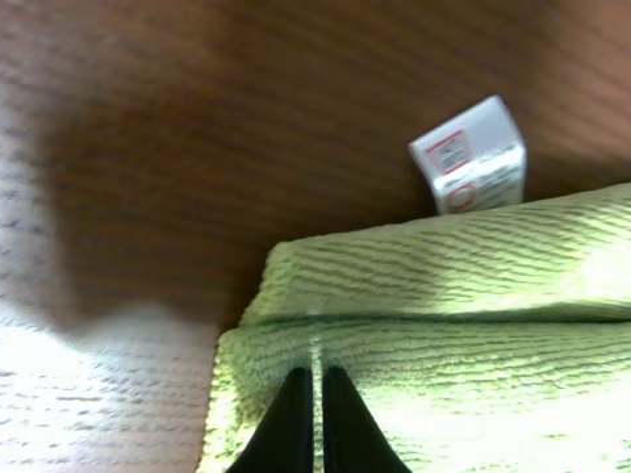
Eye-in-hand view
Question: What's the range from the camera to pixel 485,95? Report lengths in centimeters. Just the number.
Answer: 9.1

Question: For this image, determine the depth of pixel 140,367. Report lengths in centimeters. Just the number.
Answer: 9.0

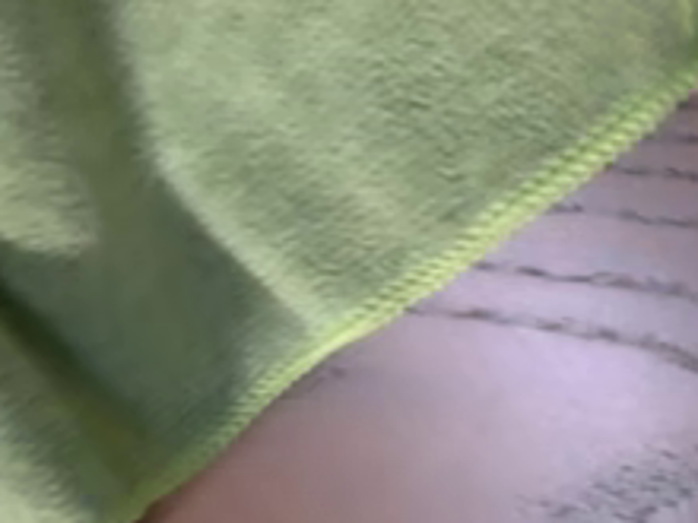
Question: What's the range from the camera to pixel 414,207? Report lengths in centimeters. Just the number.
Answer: 16.3

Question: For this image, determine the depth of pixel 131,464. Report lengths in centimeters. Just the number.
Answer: 18.1

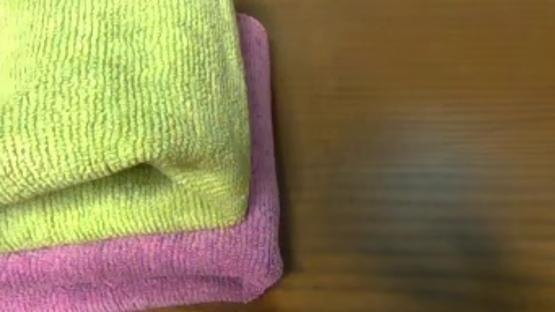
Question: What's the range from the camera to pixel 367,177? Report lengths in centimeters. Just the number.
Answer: 21.2

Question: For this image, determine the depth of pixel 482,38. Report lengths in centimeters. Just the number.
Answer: 24.8

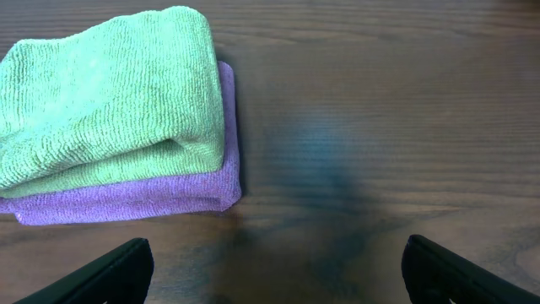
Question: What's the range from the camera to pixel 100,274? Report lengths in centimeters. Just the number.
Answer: 7.4

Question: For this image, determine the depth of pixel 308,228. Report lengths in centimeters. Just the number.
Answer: 18.2

